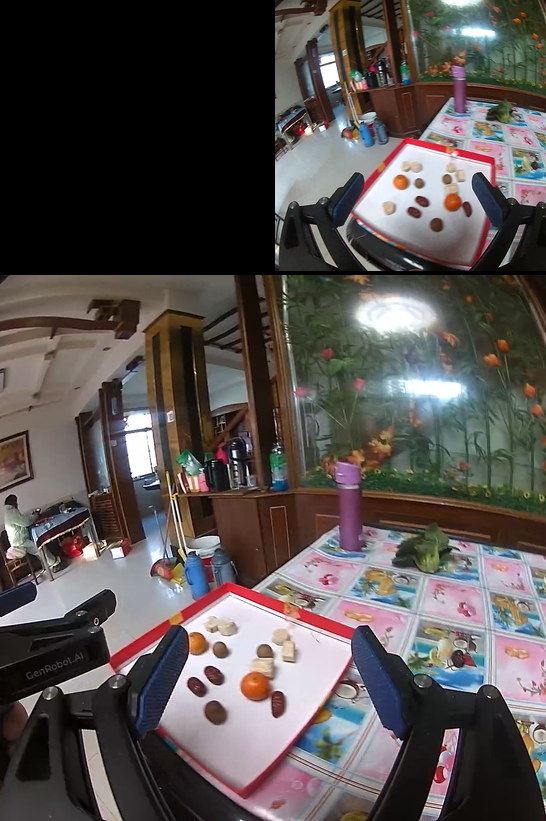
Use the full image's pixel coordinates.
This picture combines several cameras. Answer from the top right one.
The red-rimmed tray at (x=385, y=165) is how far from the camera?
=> roughly 0.3 m
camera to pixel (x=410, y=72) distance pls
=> roughly 1.4 m
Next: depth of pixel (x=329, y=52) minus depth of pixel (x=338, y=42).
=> roughly 2.2 m
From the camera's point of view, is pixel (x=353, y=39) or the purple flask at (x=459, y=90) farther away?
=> pixel (x=353, y=39)
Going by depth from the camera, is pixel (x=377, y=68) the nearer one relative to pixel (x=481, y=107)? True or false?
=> false
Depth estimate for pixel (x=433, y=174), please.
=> roughly 0.3 m
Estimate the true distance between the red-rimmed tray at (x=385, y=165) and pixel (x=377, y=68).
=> roughly 1.7 m
